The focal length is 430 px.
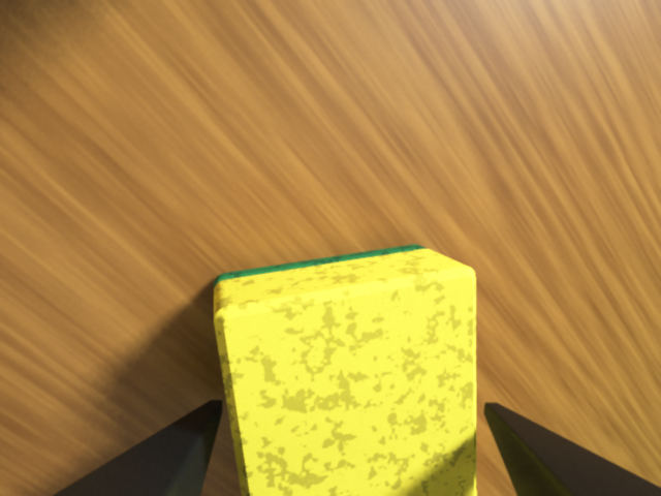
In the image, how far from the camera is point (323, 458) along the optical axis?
0.344 ft

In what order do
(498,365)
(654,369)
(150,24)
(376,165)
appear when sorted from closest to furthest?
(150,24) → (376,165) → (498,365) → (654,369)

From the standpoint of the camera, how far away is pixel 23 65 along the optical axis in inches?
3.87

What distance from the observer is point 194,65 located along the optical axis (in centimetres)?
10.7

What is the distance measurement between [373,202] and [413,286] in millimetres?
35

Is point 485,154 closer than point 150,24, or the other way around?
point 150,24

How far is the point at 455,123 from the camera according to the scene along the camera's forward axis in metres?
0.129

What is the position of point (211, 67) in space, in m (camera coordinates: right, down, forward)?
(-0.030, -0.046, 0.108)

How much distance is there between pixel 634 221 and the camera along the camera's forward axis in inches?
6.09

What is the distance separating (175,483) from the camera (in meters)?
0.085

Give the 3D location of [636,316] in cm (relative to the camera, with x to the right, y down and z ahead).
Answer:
(11.8, 2.6, 16.5)

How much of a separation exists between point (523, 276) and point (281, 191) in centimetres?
8.8

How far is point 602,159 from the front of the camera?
145mm

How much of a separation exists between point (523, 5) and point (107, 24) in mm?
114

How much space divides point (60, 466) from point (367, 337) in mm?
95

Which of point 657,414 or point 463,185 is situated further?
point 657,414

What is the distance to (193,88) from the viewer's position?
10.8cm
